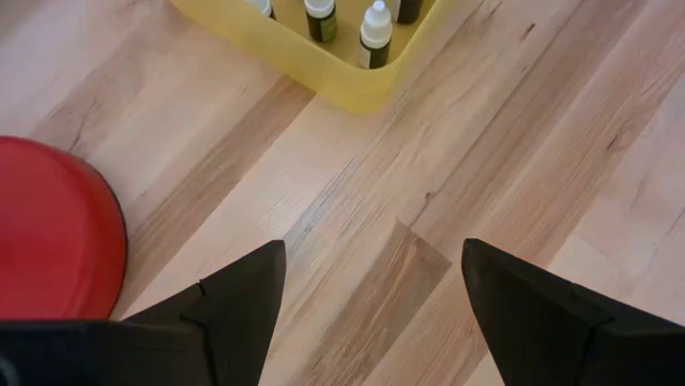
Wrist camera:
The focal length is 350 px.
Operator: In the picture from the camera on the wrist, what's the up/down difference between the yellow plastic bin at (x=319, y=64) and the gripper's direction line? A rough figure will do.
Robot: 6 cm up
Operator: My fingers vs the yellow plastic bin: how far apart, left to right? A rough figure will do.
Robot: 2 cm to the left
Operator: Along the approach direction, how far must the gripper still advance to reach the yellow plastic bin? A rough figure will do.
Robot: approximately 10 cm
